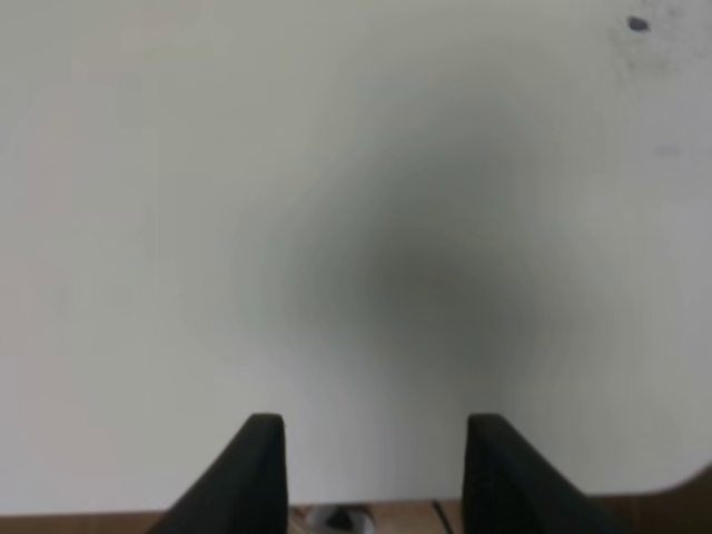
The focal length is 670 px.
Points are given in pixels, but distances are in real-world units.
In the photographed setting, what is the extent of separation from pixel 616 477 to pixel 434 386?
0.09 metres

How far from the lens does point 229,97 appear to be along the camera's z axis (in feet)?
1.27

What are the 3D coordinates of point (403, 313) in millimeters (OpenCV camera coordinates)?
(25, 25, 348)

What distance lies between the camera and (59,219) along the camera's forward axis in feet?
1.26

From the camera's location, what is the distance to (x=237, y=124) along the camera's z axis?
0.38m

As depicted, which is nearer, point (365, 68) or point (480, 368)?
point (480, 368)

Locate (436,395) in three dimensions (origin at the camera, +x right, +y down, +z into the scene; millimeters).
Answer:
(40, 65, 338)

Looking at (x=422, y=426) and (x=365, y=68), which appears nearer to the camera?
(x=422, y=426)

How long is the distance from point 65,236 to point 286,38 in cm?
16.8

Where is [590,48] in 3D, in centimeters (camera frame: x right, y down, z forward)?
(12.6, -11.6, 36.8)

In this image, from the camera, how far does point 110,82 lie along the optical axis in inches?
15.77

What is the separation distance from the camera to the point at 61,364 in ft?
1.20

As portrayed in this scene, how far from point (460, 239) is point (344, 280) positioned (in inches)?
2.53

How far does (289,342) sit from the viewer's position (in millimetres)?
352

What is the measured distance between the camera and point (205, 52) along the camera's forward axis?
1.298 feet

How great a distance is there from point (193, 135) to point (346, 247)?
0.367 feet

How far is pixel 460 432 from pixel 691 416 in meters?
0.11

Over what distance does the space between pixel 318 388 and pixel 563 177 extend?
0.17 meters

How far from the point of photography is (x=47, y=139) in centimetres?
39.8

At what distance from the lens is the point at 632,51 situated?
0.36 meters
